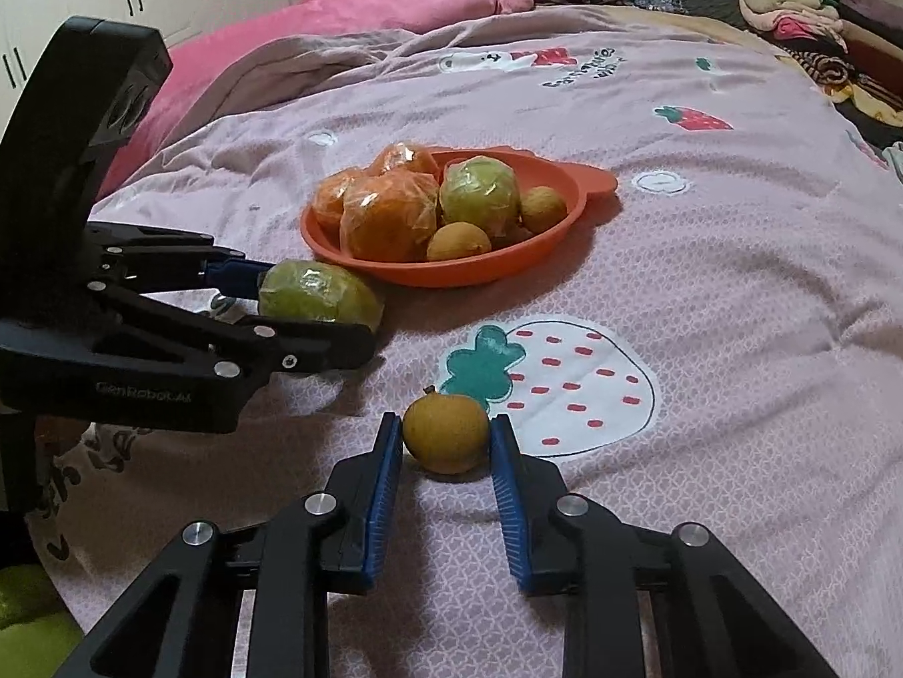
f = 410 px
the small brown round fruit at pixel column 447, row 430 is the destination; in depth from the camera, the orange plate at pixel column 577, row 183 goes closer
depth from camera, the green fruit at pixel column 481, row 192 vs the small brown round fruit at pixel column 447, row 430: farther
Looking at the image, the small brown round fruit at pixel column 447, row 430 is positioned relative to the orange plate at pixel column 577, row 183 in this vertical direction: down.
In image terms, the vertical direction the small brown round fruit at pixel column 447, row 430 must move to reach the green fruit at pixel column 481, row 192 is up.
